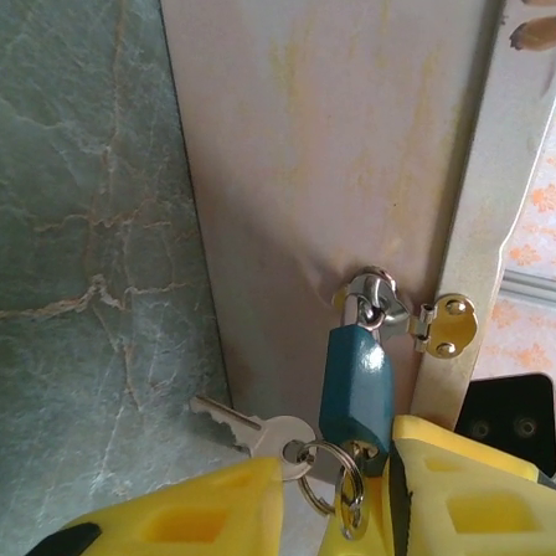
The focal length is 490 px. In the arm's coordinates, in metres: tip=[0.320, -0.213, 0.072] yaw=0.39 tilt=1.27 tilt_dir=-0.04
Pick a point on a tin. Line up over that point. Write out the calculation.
Tin: at (310, 137)
Where the gripper would land: (71, 379)
Gap right in the picture ≈ 0.060 m
Gap up in the picture ≈ 0.032 m
Picture right, in the arm's axes = (cos(yaw), sin(yaw)) = (cos(0.39), sin(0.39)) = (0.925, 0.380)
Picture up, in the arm's axes = (-sin(yaw), cos(yaw)) = (-0.380, 0.925)
Move = gap right × picture right + gap up × picture up = 0.060 × (0.925, 0.380) + 0.032 × (-0.380, 0.925) = (0.043, 0.052) m
New position = tip + move = (0.320, -0.213) + (0.043, 0.052) = (0.363, -0.161) m
Length of the move = √(0.043² + 0.052²) = 0.067 m
Lined up to begin with (within 0.02 m)? 0.067 ≥ 0.02, so no
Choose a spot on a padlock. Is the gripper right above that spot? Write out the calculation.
Padlock: at (354, 385)
Where the gripper would land: (71, 379)
Gap right in the picture ≈ 0.017 m
Gap up in the picture ≈ 0.003 m
Picture right, in the arm's axes = (cos(yaw), sin(yaw)) = (cos(0.39), sin(0.39)) = (0.925, 0.380)
Picture up, in the arm's axes = (-sin(yaw), cos(yaw)) = (-0.380, 0.925)
Move = gap right × picture right + gap up × picture up = 0.017 × (0.925, 0.380) + 0.003 × (-0.380, 0.925) = (0.015, 0.009) m
New position = tip + move = (0.320, -0.213) + (0.015, 0.009) = (0.335, -0.204) m
Length of the move = √(0.015² + 0.009²) = 0.017 m
Lined up (within 0.02 m)? 0.017 < 0.02, so yes
